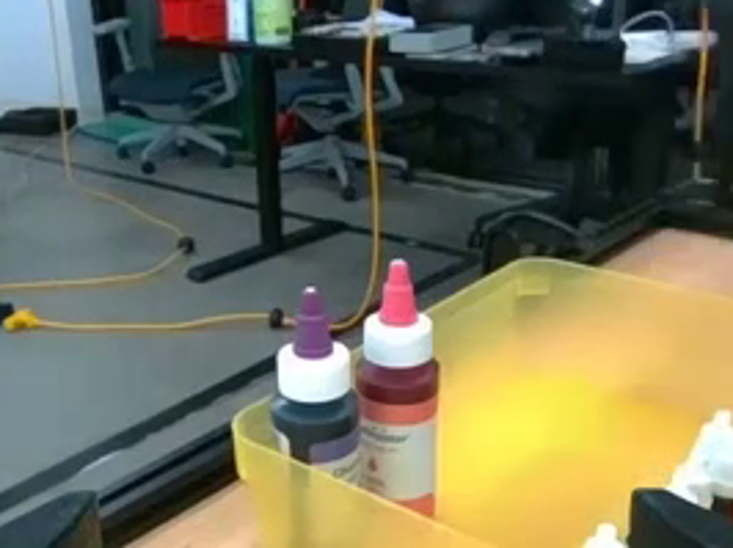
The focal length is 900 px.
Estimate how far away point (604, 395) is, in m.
0.50
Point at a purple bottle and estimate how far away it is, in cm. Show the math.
Position in the image: (318, 400)
Edges: (315, 290), (315, 466)
Size in pixels = 466 - 290 = 176 px
Real size ≈ 6.8 cm
Depth = focal length * real size / size in pixels = 900 * 6.8 / 176 = 34.8 cm
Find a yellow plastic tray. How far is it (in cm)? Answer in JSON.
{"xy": [593, 356], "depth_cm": 50.2}
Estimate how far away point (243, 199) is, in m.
3.97
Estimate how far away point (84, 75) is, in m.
4.62
